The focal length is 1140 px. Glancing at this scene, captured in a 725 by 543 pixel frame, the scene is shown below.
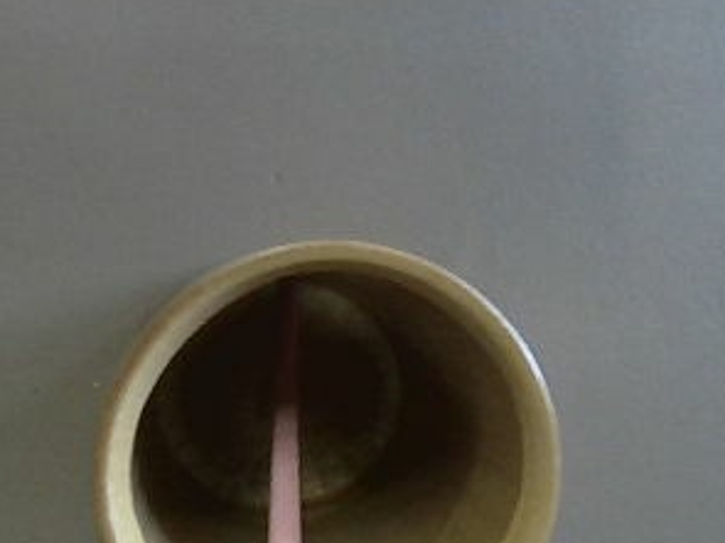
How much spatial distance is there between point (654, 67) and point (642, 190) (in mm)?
35

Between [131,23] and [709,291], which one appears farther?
[709,291]

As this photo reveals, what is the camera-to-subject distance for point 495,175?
1.097 ft

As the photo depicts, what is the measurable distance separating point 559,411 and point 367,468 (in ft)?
0.199

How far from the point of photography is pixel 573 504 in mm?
339

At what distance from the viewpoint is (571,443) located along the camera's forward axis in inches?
13.32

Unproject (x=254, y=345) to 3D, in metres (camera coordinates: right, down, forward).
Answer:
(-0.030, 0.021, 0.315)

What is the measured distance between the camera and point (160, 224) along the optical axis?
0.321m

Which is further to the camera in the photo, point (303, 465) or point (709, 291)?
point (709, 291)

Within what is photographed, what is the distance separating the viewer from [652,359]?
0.341 metres

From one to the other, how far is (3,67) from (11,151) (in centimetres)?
2.3

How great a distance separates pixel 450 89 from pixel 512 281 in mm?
58

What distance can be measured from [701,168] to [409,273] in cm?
16.9

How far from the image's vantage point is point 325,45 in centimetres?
32.7

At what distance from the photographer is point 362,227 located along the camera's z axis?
329mm

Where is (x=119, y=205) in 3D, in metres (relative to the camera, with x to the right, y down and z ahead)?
(-0.069, -0.019, 0.319)

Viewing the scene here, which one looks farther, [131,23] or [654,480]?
[654,480]

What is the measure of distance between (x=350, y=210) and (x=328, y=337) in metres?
0.038

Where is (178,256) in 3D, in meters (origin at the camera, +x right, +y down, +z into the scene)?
(-0.053, -0.004, 0.322)

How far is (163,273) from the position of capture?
32.1 centimetres

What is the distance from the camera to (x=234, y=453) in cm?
31.5
